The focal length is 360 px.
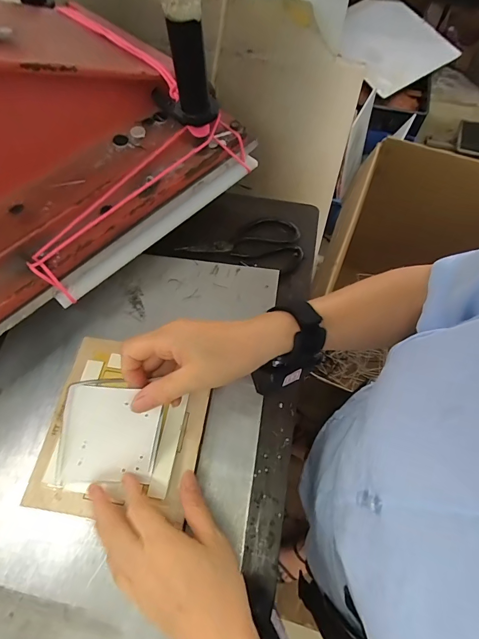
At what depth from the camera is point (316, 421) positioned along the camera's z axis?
3.374 feet

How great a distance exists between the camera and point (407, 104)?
205.3 centimetres

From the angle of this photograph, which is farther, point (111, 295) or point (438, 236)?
point (438, 236)

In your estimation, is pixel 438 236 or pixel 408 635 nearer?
pixel 408 635

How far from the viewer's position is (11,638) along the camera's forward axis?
0.327 meters

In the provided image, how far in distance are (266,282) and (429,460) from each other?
0.300 meters

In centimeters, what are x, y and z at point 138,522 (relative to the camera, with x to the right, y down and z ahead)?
(-8.1, 16.5, 29.8)

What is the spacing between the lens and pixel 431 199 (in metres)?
1.169

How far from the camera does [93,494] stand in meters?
0.326

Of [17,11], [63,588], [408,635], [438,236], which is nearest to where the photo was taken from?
[408,635]

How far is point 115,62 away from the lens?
0.437 metres

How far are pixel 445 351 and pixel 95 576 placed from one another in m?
0.369

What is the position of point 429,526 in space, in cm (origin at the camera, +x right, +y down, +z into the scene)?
(11.8, 12.8, 21.9)

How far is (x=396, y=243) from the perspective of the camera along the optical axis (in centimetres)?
135.6

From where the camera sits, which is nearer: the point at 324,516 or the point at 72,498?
the point at 72,498

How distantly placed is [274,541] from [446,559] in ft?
0.696

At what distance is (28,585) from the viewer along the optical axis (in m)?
0.346

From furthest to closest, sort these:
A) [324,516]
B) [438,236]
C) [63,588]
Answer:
[438,236] > [324,516] > [63,588]

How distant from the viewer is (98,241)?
40.7 centimetres

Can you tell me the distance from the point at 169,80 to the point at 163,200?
0.435ft

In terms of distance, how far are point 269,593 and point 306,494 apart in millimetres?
129

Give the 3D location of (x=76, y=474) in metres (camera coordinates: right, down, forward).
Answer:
(-0.147, 0.140, 0.334)

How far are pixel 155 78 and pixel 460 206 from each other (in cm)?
109.5
